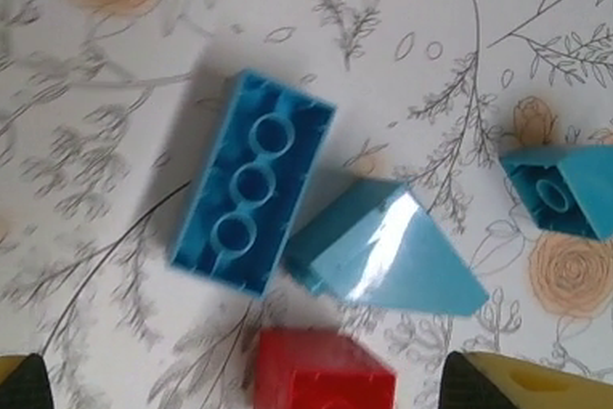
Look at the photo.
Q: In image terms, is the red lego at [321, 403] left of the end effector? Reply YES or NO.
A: NO
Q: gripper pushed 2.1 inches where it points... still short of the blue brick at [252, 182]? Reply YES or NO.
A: YES
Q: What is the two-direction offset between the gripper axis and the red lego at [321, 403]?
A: right: 0.9 inches; down: 2.7 inches
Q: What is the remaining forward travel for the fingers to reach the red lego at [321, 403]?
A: roughly 2.3 inches
